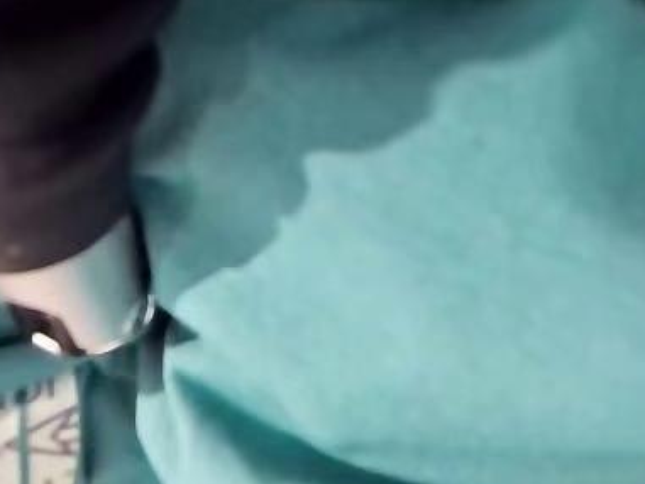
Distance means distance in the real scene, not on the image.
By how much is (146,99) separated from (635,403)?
0.07m

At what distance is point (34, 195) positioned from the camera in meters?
0.06

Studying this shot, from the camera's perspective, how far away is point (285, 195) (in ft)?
0.22

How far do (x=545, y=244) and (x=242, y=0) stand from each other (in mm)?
45

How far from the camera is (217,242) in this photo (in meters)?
0.07

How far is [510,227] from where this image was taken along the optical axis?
6.2cm

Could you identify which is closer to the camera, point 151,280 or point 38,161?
point 38,161

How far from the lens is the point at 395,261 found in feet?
0.22

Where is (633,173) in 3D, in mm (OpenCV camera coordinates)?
(33, -7, 57)

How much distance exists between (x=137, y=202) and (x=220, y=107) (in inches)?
0.82

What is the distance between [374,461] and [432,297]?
0.092ft

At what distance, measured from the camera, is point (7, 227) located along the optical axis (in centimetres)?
6.5

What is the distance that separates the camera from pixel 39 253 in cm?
7.0

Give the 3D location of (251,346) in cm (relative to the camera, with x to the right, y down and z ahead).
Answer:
(-1.0, 1.5, 7.6)

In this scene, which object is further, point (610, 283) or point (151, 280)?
point (151, 280)

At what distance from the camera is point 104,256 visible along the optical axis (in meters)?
0.07

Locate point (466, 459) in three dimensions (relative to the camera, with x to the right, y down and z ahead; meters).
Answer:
(0.019, 0.029, 0.074)

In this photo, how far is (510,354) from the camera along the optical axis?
0.07 metres
